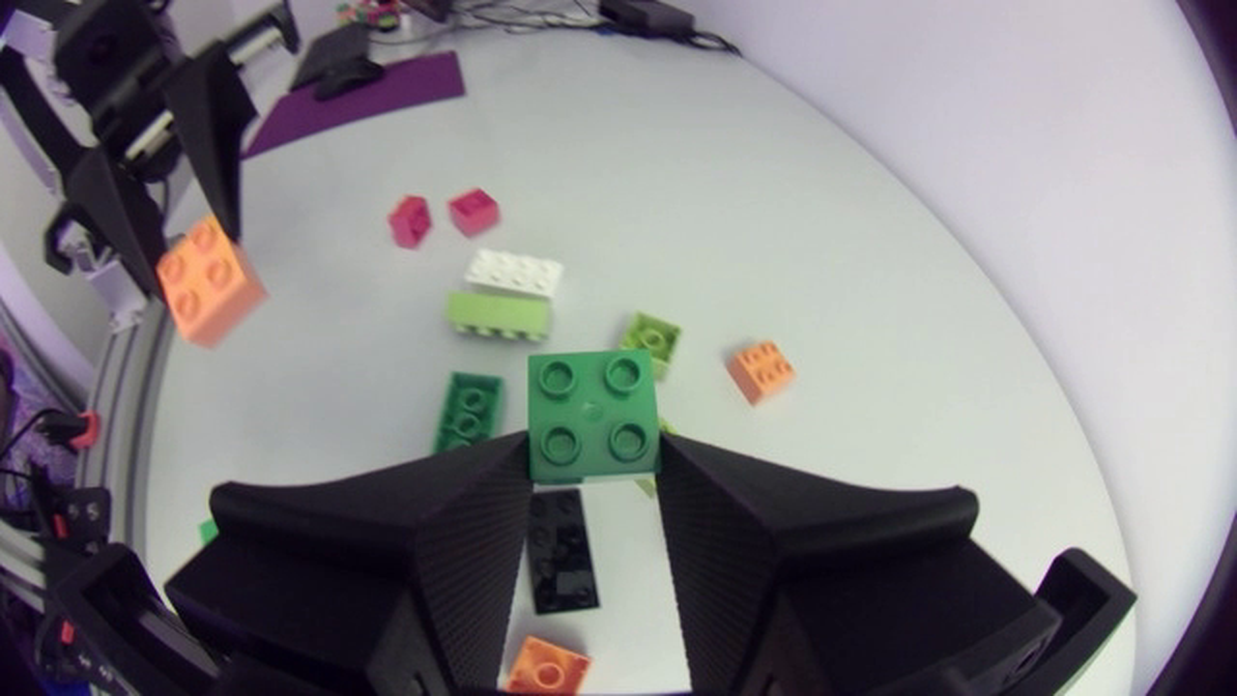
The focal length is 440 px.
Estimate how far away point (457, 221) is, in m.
0.34
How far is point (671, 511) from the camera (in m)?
0.09
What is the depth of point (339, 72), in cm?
52.7
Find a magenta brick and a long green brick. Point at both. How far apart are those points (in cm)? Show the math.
Magenta brick: pixel (474, 209), depth ≈ 33.4 cm
Long green brick: pixel (495, 316), depth ≈ 26.0 cm
Gap across the image ≈ 9.5 cm
Depth gap = 33.4 - 26.0 = 7.4 cm
Straight-line distance = √(gap across the image² + depth gap²) = √(9.5² + 7.4²) = 12.0 cm
